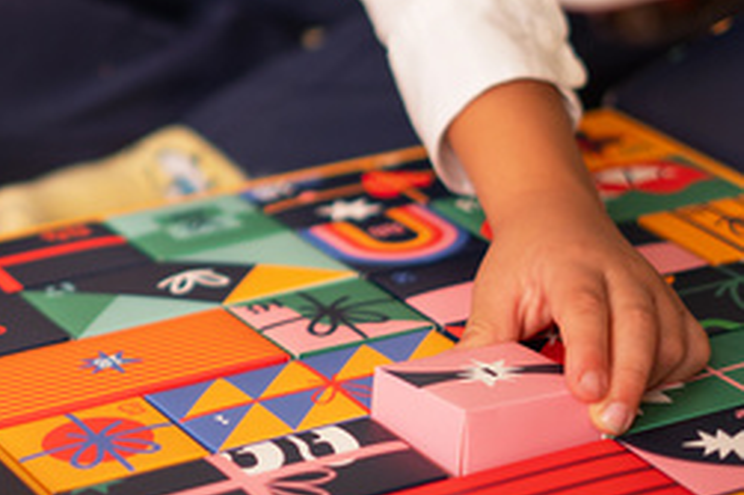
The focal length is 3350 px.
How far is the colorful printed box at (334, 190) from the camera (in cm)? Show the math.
Endpoints: (263, 210), (437, 179)
Actual size ~ 8.3 cm
Size in the image = sqrt((437 - 263)**2 + (210 - 179)**2) = 177 px
Depth = focal length * actual size / size in the image = 3350 * 8.3 / 177 = 157.1 cm
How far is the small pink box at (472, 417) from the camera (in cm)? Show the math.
Endpoints: (373, 419), (563, 372)
Actual size ~ 7.6 cm
Size in the image = sqrt((563 - 373)**2 + (419 - 372)**2) = 196 px
Depth = focal length * actual size / size in the image = 3350 * 7.6 / 196 = 129.9 cm
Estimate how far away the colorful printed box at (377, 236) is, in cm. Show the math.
Endpoints: (304, 234), (469, 234)
Actual size ~ 7.4 cm
Size in the image = 469 - 304 = 165 px
Depth = focal length * actual size / size in the image = 3350 * 7.4 / 165 = 150.2 cm
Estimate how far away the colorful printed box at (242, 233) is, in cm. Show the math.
Endpoints: (108, 221), (347, 271)
Actual size ~ 11.1 cm
Size in the image = sqrt((347 - 108)**2 + (271 - 221)**2) = 244 px
Depth = focal length * actual size / size in the image = 3350 * 11.1 / 244 = 152.4 cm
